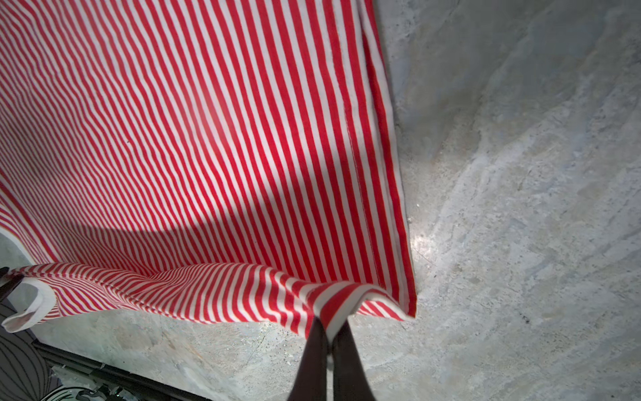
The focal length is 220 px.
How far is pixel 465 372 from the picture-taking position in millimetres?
175

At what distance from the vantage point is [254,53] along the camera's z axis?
0.429 feet

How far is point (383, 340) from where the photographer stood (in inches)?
7.35

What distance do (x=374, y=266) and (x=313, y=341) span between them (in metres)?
0.094

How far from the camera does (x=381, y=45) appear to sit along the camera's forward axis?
11.5cm

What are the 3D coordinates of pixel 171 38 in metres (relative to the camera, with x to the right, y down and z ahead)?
(-0.101, -0.095, 0.144)

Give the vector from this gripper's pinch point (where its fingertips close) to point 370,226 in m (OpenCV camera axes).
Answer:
(0.029, -0.032, 0.056)

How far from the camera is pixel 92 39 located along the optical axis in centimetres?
16.0

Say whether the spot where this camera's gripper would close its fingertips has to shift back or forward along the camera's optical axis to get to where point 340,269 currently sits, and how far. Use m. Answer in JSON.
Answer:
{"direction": "forward", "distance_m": 0.074}

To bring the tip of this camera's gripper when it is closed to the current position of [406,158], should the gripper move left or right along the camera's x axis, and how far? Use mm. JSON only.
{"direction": "right", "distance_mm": 46}

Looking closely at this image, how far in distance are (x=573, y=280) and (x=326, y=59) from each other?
0.181 metres

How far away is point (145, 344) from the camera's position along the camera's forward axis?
0.328 m

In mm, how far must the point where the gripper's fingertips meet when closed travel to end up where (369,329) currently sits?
113

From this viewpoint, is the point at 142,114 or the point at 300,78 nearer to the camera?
the point at 300,78

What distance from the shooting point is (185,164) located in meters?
0.177

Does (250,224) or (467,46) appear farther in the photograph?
(250,224)

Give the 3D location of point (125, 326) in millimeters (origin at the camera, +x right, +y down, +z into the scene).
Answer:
(-297, 175, 327)

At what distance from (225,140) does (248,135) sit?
0.021 m

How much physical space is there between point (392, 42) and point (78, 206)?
341 mm

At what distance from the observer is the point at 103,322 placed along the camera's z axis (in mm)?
343

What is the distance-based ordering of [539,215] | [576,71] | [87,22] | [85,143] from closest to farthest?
[576,71]
[539,215]
[87,22]
[85,143]

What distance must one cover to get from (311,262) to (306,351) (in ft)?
0.350

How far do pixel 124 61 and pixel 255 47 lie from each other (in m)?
0.109

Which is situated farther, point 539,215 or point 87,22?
point 87,22

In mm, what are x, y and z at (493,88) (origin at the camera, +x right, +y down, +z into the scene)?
(78, -49, 108)

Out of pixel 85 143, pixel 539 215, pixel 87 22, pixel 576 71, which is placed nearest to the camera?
pixel 576 71

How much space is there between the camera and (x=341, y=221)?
0.509 feet
